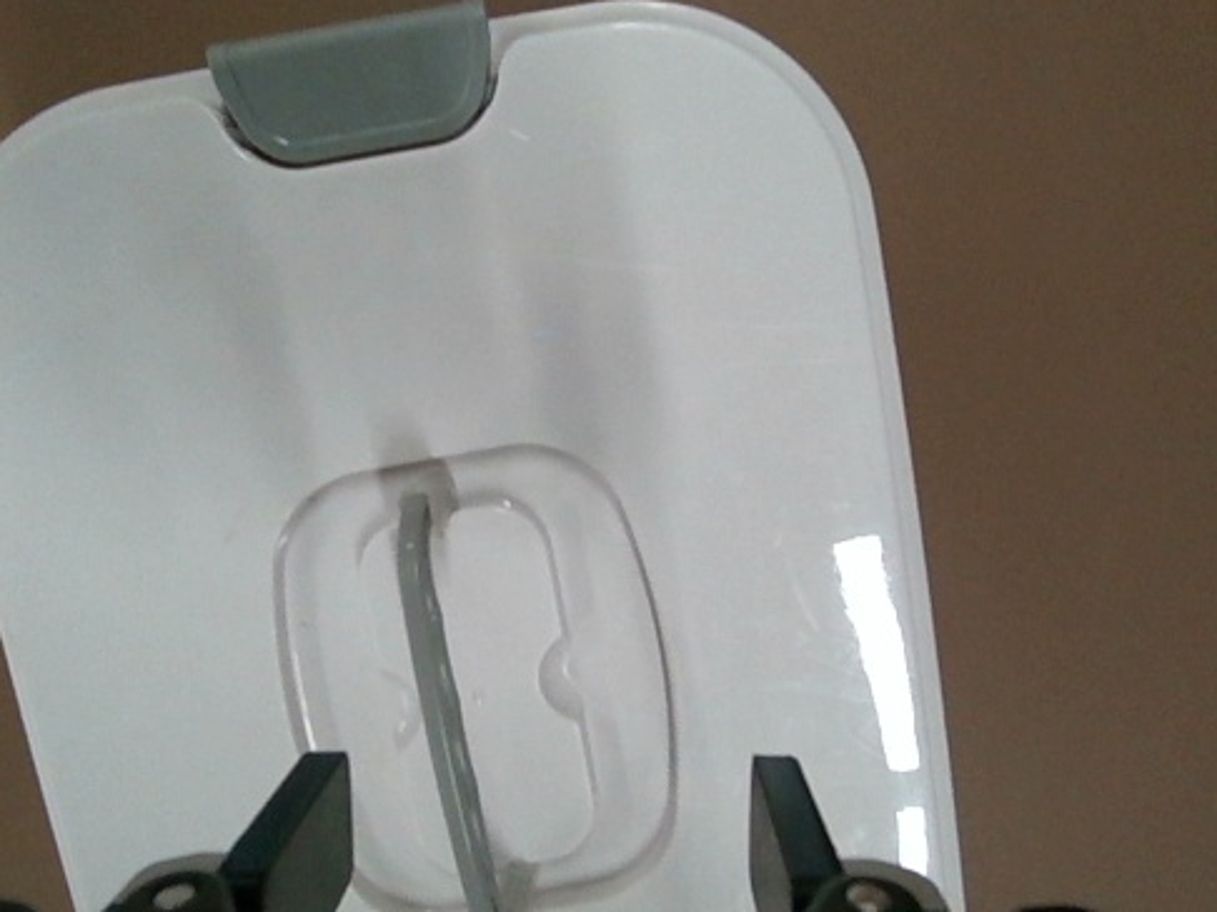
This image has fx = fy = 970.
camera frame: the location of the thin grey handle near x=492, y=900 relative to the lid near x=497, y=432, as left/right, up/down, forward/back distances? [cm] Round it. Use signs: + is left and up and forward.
+0, -11, -1
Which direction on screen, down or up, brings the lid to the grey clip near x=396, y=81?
up
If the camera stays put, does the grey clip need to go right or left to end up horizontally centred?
right
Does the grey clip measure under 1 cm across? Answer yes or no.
No
